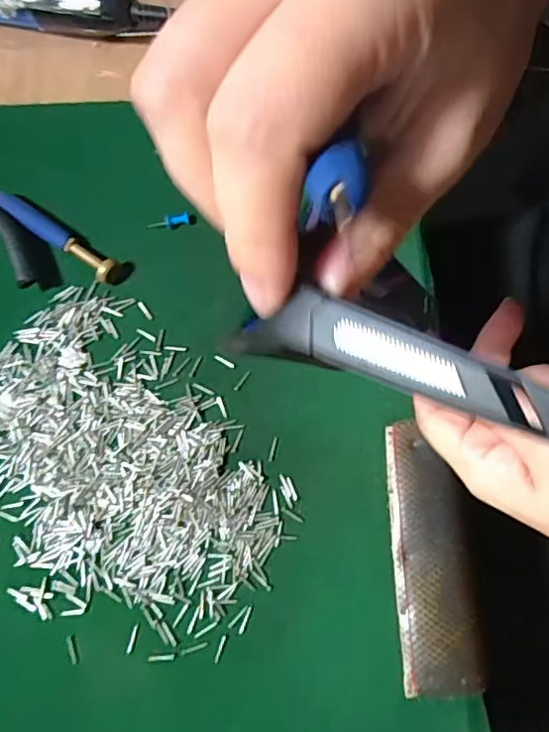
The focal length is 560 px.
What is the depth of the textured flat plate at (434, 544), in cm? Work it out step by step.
Edges: (413, 421), (438, 698)
Real size ≈ 13.1 cm
Size in pixels = √((438 − 413)² + (698 − 421)²) = 278 px
Distance from the camera = focal length × real size / size in pixels = 560 × 13.1 / 278 = 26.4 cm
